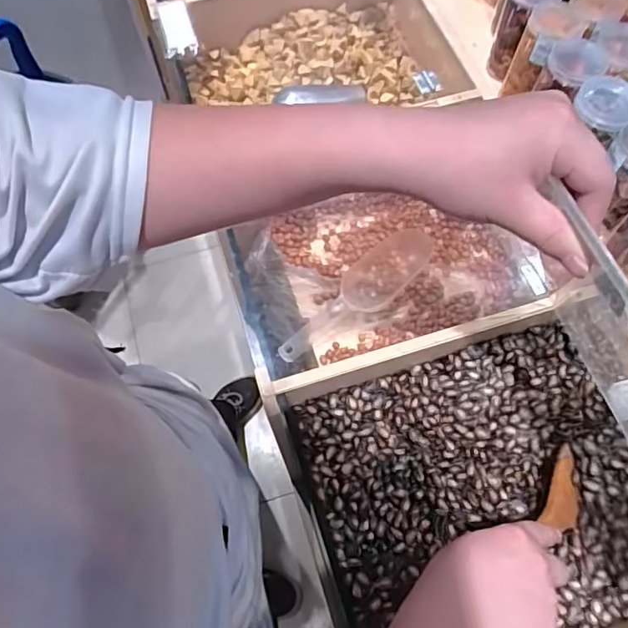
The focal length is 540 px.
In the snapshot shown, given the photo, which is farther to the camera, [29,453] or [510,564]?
[510,564]

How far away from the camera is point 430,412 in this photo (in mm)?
612

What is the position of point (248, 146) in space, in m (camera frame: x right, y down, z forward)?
(-0.036, -0.093, 0.303)

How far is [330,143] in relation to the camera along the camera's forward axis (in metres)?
0.298

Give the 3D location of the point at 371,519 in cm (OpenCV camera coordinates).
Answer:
(5.9, 21.3, 55.3)

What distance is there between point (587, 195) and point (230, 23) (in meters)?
0.811

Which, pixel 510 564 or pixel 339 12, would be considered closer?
pixel 510 564

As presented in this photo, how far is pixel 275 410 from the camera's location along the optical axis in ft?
1.859

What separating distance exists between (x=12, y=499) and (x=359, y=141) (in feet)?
0.788

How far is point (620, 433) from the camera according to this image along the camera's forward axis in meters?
0.561

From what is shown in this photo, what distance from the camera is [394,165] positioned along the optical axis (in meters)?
0.298

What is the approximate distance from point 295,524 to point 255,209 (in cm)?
125.6

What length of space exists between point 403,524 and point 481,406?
0.158m

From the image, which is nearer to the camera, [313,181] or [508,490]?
[313,181]

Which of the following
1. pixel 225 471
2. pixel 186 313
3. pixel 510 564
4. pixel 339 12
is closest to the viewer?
pixel 510 564

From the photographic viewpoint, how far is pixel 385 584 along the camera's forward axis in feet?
1.719

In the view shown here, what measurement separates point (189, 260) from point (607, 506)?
1.458m

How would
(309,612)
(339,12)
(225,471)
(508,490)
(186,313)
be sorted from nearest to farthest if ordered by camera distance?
1. (225,471)
2. (508,490)
3. (339,12)
4. (309,612)
5. (186,313)

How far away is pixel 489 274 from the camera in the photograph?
80.0cm

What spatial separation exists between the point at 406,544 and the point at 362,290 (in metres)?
0.364

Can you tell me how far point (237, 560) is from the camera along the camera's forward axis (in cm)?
42.6

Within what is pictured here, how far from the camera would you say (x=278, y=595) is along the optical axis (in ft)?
4.338

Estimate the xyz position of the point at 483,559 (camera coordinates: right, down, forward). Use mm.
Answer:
(125, 180, 391)
